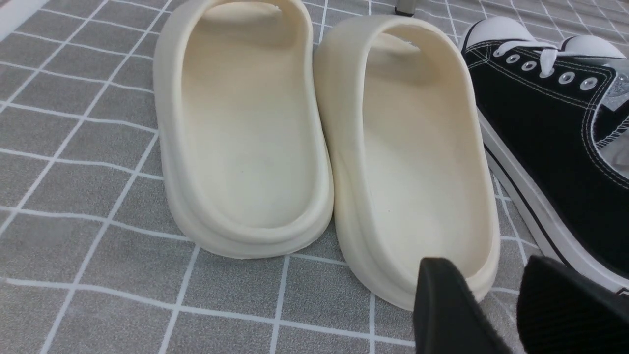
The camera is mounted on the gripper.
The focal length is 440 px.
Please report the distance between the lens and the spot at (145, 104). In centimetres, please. It's about 31.3 centimetres away.
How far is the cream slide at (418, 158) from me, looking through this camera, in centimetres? Maybe 29.4 centimetres.
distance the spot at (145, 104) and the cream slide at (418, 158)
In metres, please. Estimated: 0.192 metres.
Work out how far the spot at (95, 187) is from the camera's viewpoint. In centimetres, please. About 25.6 centimetres from the camera.
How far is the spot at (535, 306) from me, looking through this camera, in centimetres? I'd estimate 10.7 centimetres.
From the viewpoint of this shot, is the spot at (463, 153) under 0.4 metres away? Yes.
